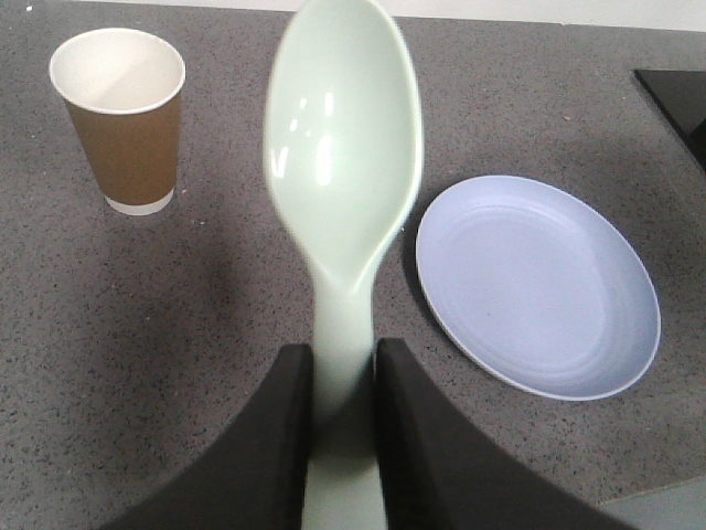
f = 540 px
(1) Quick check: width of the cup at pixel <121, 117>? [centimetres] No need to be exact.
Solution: 8 centimetres.
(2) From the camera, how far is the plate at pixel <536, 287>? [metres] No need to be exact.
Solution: 0.50 metres.
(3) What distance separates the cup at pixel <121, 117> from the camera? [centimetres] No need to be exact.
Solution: 36 centimetres.
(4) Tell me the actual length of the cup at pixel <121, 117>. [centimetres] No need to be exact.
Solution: 13 centimetres.
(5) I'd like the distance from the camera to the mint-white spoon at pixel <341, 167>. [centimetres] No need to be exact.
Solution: 13 centimetres.
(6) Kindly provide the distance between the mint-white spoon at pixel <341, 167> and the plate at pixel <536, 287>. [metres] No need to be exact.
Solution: 0.41 metres.
